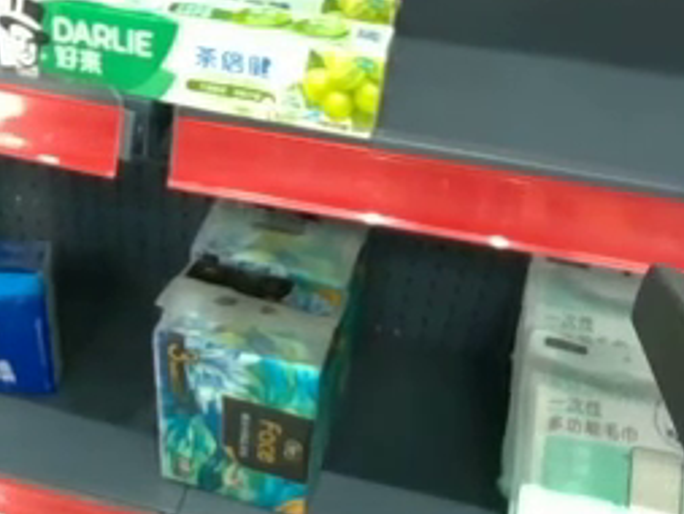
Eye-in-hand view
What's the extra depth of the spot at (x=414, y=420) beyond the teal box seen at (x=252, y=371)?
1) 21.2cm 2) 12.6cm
1)
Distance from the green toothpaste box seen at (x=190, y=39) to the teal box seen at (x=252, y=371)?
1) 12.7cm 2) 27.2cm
2)
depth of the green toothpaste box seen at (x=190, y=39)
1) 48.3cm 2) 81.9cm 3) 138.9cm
1)
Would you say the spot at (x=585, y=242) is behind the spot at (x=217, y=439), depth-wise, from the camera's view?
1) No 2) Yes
1)
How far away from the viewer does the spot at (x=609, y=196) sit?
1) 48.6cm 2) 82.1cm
1)
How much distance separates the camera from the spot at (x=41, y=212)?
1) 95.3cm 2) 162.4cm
1)
